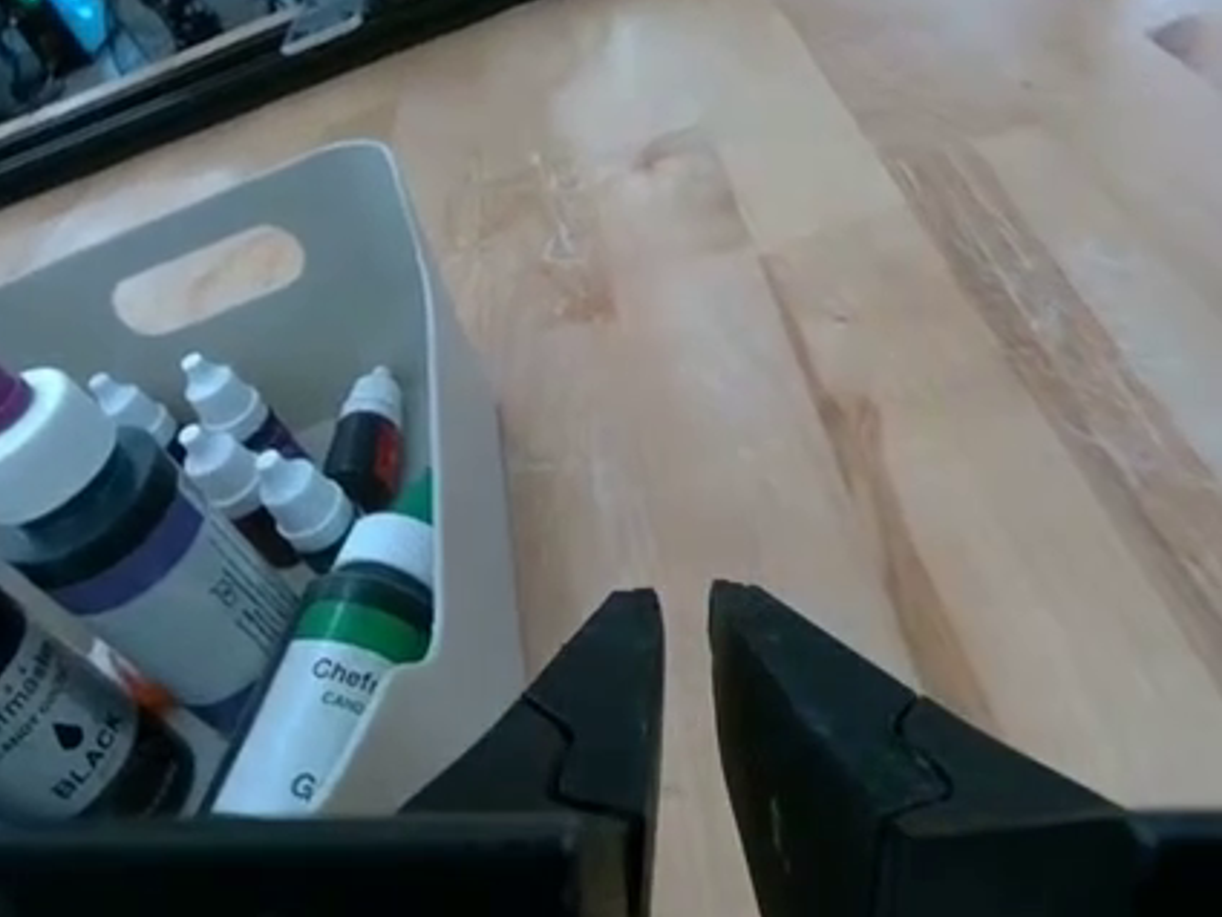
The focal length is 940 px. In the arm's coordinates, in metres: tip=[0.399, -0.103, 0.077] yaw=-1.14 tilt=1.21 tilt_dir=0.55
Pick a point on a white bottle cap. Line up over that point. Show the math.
White bottle cap: pixel (27, 468)
Spot straight below the gripper: (785, 895)
Offset right in the picture ≈ -0.108 m
Offset up in the picture ≈ 0.047 m
Picture right, in the arm's axes = (cos(yaw), sin(yaw)) = (cos(-1.14), sin(-1.14)) = (0.418, -0.909)
Picture up, in the arm's axes = (-sin(yaw), cos(yaw)) = (0.909, 0.418)
Move = offset right × picture right + offset up × picture up = -0.108 × (0.418, -0.909) + 0.047 × (0.909, 0.418) = (-0.002, 0.118) m
Goal = tip + move = (0.399, -0.103) + (-0.002, 0.118) = (0.397, 0.015) m
Length of the move = √((-0.002)² + 0.118²) = 0.118 m
Lined up before the move (within 0.02 m)? 0.118 ≥ 0.02, so no
